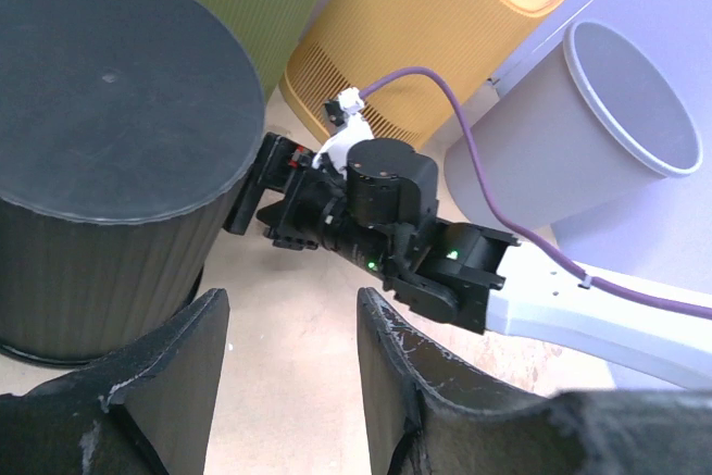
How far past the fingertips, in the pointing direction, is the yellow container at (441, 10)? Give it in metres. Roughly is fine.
0.41
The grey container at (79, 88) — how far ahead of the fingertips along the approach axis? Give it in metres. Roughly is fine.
0.13
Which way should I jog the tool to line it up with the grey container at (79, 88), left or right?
left
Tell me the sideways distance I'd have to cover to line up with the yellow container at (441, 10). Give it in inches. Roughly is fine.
5 right
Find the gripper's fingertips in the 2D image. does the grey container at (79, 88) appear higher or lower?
higher
